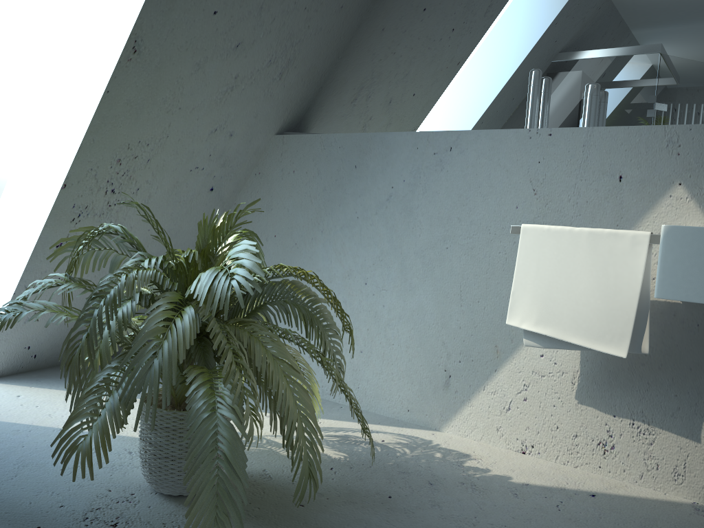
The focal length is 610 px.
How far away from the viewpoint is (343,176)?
2.74 m

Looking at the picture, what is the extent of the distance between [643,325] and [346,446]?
112cm

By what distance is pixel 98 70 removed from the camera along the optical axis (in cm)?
219

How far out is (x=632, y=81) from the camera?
7.13ft

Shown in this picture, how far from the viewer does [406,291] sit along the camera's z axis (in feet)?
8.47

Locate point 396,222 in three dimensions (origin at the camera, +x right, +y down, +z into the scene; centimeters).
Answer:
(19, -18, 260)

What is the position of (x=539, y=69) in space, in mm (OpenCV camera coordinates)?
(701, -727, 2281)

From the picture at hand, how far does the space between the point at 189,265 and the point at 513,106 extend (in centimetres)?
142

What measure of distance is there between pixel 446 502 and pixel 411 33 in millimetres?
1911

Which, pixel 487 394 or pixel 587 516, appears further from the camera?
pixel 487 394

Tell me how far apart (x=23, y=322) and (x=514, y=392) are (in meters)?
2.15

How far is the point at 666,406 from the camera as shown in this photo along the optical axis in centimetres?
204

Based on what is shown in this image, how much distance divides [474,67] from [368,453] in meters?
1.59

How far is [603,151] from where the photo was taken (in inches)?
83.6

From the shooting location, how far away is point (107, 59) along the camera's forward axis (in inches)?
85.0

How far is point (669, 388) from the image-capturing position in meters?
2.03

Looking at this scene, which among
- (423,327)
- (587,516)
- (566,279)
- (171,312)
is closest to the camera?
(171,312)

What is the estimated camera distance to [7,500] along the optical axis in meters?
1.73

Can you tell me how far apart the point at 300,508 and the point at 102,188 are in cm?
151

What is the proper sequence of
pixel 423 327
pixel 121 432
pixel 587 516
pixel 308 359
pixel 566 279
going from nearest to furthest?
pixel 587 516 → pixel 566 279 → pixel 121 432 → pixel 423 327 → pixel 308 359

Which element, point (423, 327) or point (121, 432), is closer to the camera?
point (121, 432)

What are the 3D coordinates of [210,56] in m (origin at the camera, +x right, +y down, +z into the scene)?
(-0.55, -0.81, 2.37)

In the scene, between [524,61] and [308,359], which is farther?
[308,359]
